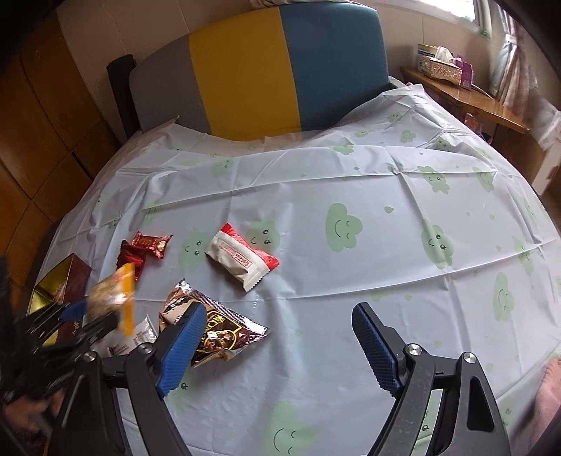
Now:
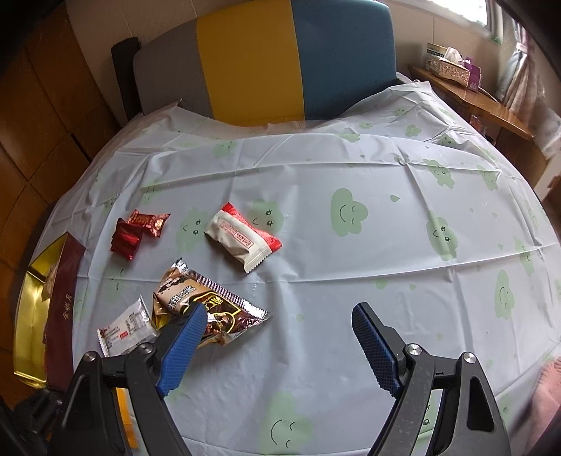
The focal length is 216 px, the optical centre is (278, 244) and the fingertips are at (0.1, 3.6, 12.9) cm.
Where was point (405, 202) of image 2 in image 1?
[400, 213]
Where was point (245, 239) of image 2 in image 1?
[243, 259]
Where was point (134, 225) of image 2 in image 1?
[137, 247]
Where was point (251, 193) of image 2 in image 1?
[248, 213]
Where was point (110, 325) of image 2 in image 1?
[119, 343]
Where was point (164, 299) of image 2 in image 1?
[169, 319]
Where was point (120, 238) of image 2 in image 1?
[125, 260]
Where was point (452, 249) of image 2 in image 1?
[447, 257]
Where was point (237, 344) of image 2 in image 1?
[239, 359]
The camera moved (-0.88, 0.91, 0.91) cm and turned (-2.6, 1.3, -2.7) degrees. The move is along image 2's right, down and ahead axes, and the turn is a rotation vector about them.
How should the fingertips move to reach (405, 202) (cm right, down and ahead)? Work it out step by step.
Same point in image 1: (400, 213)
Lens distortion: too large to triangulate
Depth by eye ~ 23.5 cm
Right of the camera ~ 16.0 cm
Down from the camera ~ -5.3 cm
Offset = (right, down, depth) - fingertips = (16.0, -5.3, 23.5) - (0.1, 3.6, 12.9) = (15.9, -8.9, 10.6) cm
Between the fingers? no
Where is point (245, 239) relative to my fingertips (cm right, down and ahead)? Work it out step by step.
Same point in image 1: (243, 259)
Lens distortion: small
Without the rotation = (243, 259) rotated by (2.6, -1.3, 2.7) degrees = (238, 247)
Disparity in y = 247 - 239 = 8 px, too small to triangulate
Depth by eye ~ 22.0 cm
Right of the camera = (x - centre x) * depth / focal length = (245 - 278) * 22.0 / 216 = -3.4 cm
Down from the camera = (y - centre y) * depth / focal length = (239 - 244) * 22.0 / 216 = -0.5 cm
Offset = (right, down, depth) - fingertips = (-3.4, -0.5, 22.0) - (0.1, 3.6, 12.9) = (-3.5, -4.1, 9.1) cm
Between the fingers? no
